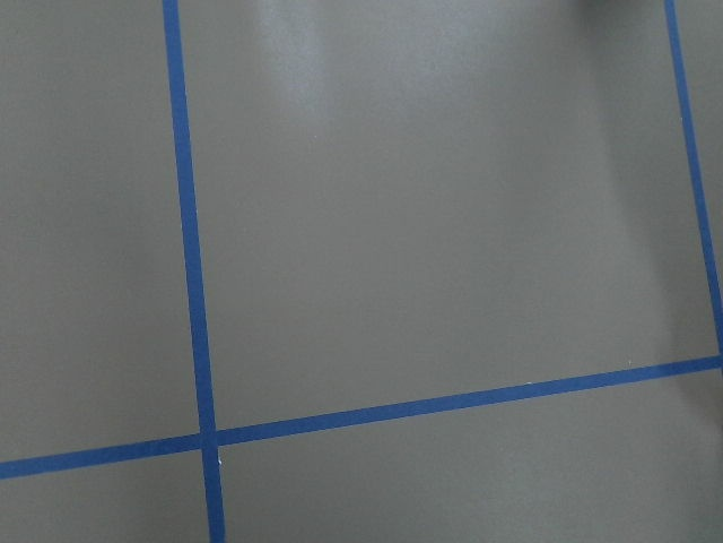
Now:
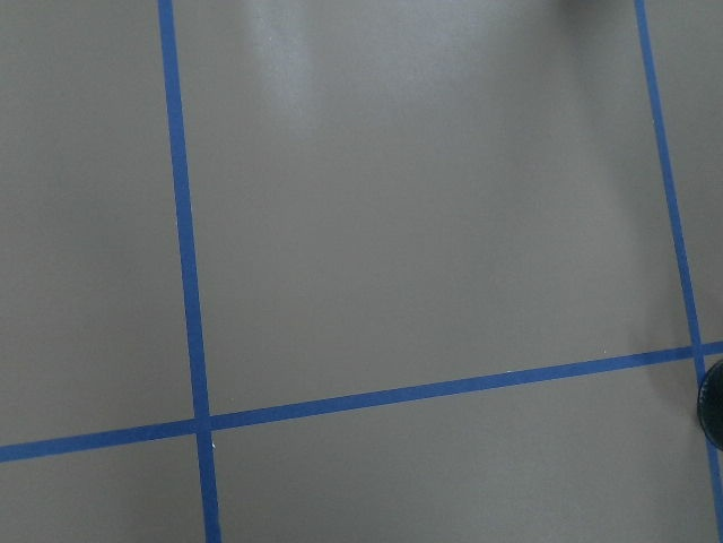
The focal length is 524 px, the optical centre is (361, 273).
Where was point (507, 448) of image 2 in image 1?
[528, 463]
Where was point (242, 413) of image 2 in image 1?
[250, 427]
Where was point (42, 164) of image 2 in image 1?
[38, 163]
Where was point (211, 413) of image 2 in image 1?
[218, 427]
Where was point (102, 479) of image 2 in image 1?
[102, 497]
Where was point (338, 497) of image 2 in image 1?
[350, 515]
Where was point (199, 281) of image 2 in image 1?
[204, 287]
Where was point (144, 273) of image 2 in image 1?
[146, 279]
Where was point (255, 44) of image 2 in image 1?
[264, 36]
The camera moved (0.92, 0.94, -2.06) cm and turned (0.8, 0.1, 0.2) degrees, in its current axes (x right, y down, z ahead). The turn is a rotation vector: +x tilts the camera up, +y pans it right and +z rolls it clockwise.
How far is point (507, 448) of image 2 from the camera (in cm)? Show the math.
Same point in image 1: (528, 463)
Lens distortion: small
Corrected for the turn = (528, 463) rotated by (-0.8, -0.1, -0.2) degrees = (529, 471)
Disparity in y = 471 − 448 = 23 px
Pixels from centre = 471 − 273 = 198 px
Depth = (focal length × move down − pixels from centre × move ahead) / disparity = (524 × 0.94 − 198 × (-2.06)) / 23 = (492.56 − (-407.88)) / 23 = 900.44 / 23 = 39.1 cm
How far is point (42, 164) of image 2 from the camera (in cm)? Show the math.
Same point in image 1: (38, 163)
Lens distortion: small
Corrected for the turn = (38, 163) rotated by (-0.8, -0.1, -0.2) degrees = (37, 172)
Disparity in y = 172 − 164 = 8 px, too small to triangulate
Estimated depth ≈ 35.2 cm
